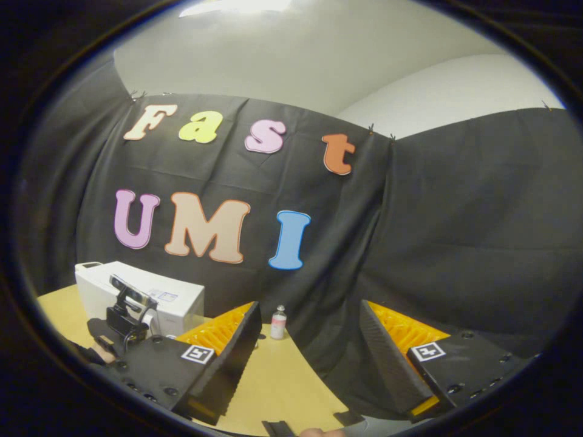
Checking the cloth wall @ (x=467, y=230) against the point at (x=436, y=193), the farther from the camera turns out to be the point at (x=436, y=193).
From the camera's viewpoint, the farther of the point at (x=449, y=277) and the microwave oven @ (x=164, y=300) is the point at (x=449, y=277).
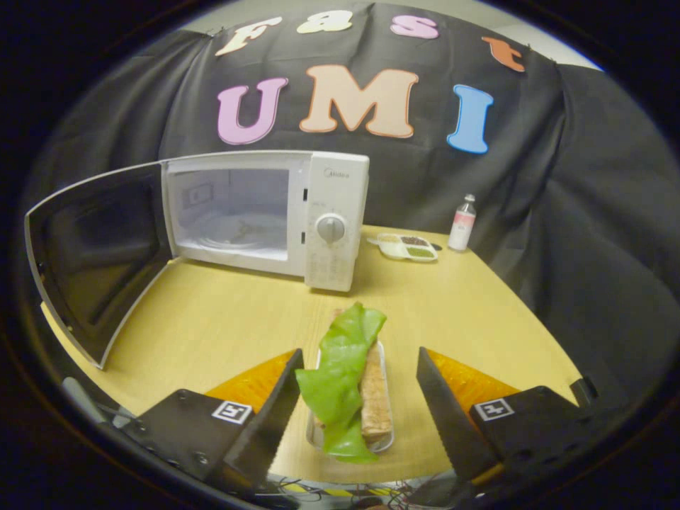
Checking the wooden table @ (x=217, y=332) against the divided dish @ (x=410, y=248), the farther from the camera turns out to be the divided dish.
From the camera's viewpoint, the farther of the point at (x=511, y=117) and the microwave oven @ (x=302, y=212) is the point at (x=511, y=117).
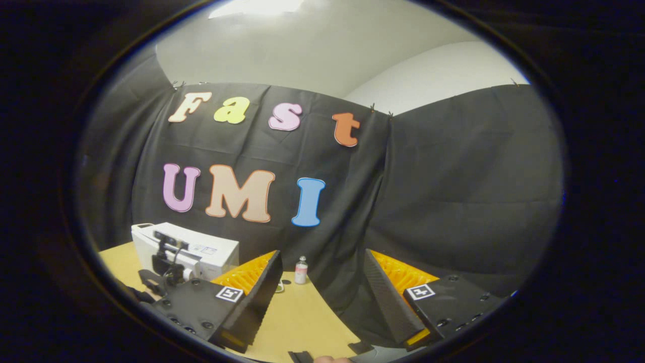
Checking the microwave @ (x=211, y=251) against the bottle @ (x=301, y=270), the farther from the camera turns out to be the bottle.
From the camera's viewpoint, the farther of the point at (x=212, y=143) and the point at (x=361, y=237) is the point at (x=361, y=237).
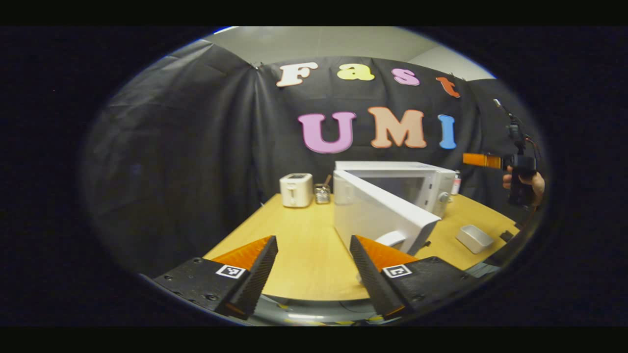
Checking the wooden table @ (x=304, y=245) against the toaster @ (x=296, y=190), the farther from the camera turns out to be the toaster.
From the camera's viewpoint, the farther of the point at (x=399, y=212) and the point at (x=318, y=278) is the point at (x=318, y=278).
